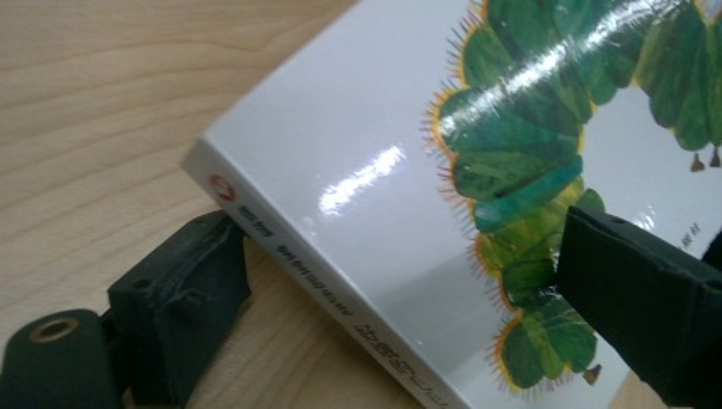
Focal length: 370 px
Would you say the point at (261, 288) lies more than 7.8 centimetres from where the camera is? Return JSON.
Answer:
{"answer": true}
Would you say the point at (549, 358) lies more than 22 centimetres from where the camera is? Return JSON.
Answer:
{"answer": false}
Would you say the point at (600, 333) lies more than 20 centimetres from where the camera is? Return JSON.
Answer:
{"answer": false}
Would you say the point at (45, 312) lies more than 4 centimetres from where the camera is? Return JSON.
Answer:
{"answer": true}
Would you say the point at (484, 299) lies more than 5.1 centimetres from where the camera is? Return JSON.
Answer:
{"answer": true}
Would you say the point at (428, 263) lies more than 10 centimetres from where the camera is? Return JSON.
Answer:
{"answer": false}
